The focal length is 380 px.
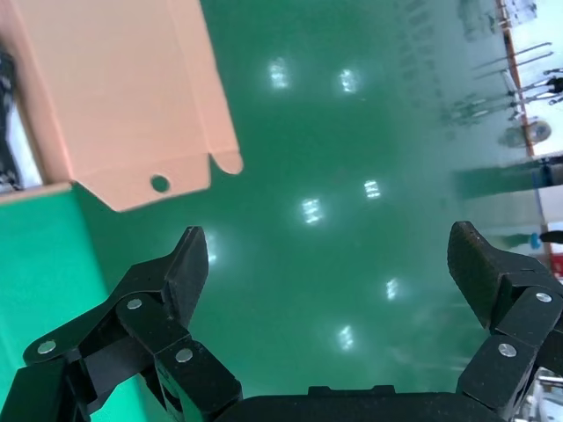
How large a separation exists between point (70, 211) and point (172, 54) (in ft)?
0.791

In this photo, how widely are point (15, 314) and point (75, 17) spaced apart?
1.061ft

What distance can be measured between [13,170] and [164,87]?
19.7 cm

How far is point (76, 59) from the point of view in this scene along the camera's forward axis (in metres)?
0.430

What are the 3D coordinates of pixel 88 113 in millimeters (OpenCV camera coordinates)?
(-210, -106, 429)

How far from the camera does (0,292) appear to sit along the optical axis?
0.391 meters

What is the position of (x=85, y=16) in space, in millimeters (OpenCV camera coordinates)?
(-220, -220, 446)

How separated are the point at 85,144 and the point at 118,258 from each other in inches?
5.74

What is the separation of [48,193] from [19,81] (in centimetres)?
12.4

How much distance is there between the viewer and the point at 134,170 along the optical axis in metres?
0.454

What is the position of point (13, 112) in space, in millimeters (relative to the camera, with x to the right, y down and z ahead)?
(-284, -104, 423)

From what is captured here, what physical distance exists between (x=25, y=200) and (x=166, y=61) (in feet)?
0.790

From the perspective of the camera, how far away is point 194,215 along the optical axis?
58.8cm

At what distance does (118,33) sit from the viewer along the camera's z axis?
1.542 ft

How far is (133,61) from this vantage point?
0.479 meters

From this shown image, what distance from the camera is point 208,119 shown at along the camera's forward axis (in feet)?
1.803

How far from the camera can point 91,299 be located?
1.486ft

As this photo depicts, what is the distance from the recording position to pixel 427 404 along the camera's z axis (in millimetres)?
66
